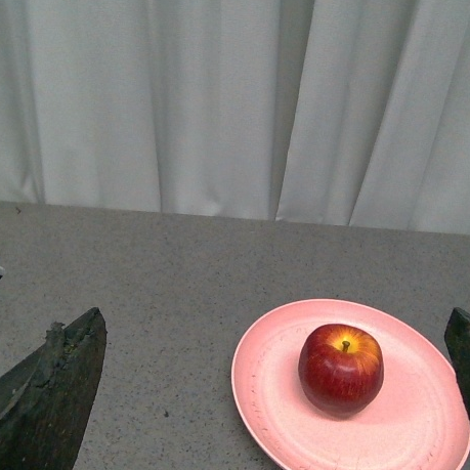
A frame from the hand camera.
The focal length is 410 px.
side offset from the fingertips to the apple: 83 mm to the right
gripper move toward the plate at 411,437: 152 mm to the right / 270 mm down / 155 mm forward
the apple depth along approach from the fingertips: 180 mm
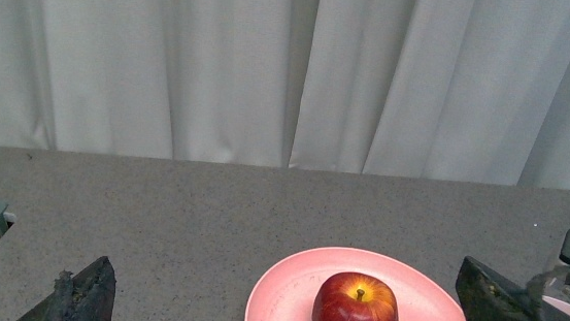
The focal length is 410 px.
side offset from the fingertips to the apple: 87 mm to the right
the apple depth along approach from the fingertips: 181 mm
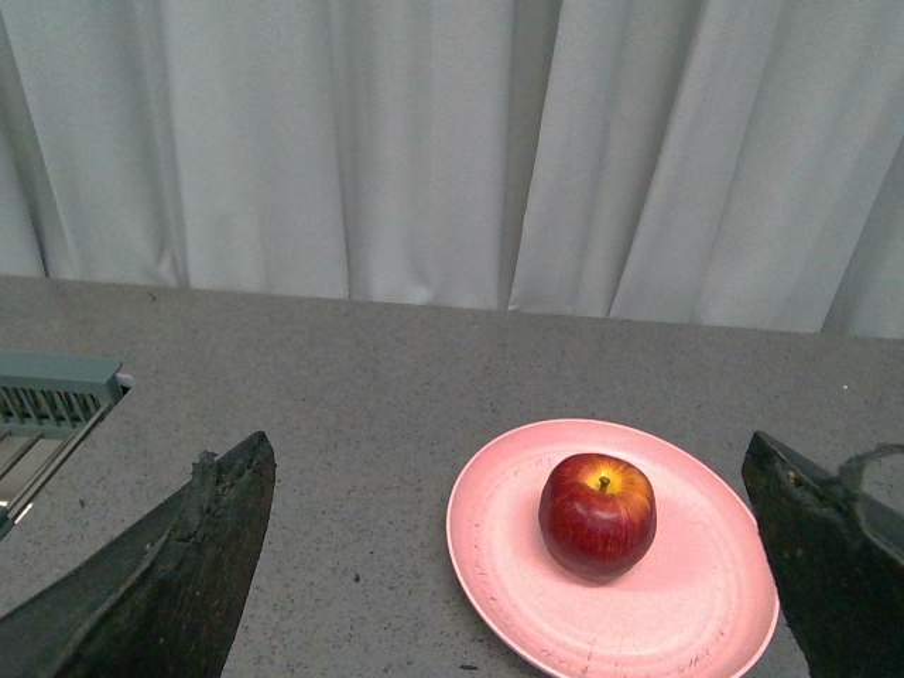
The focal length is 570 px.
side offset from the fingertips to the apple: 84 mm to the right
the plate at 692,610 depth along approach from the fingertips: 155 mm
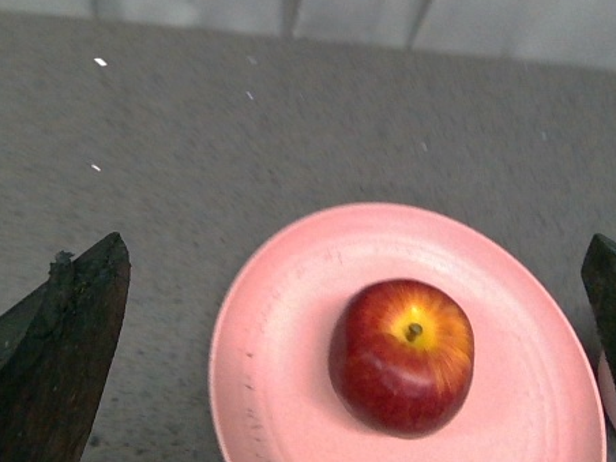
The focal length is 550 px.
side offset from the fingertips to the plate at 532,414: 129 mm to the right
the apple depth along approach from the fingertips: 100 mm
